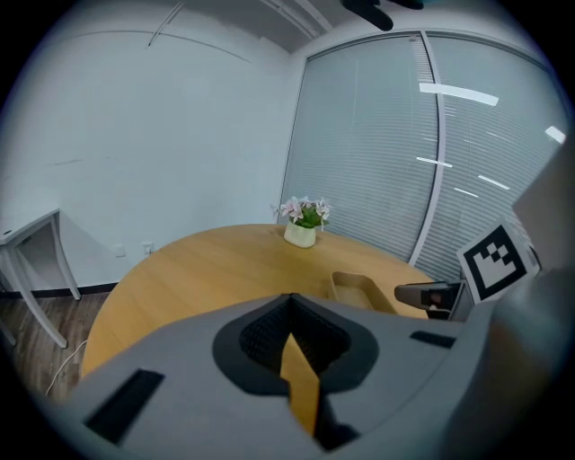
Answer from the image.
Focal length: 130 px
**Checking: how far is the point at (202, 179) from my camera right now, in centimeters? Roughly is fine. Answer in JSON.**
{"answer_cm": 83}

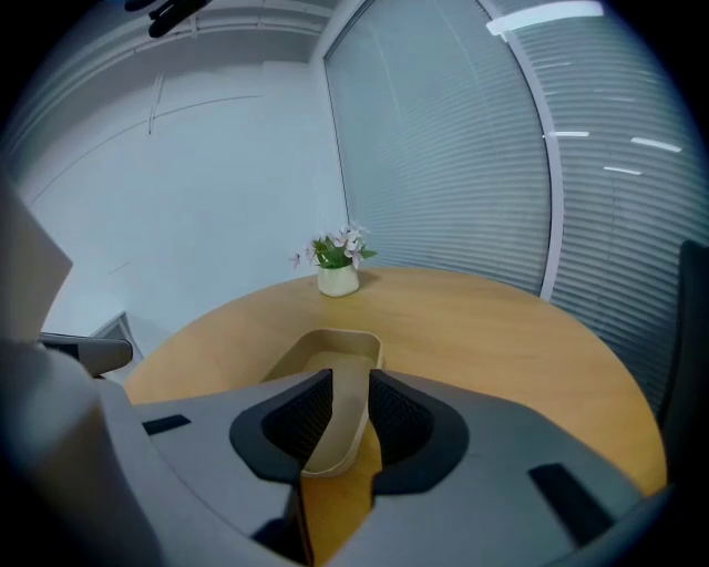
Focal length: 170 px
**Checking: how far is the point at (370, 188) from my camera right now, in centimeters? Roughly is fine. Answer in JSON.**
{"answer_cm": 83}

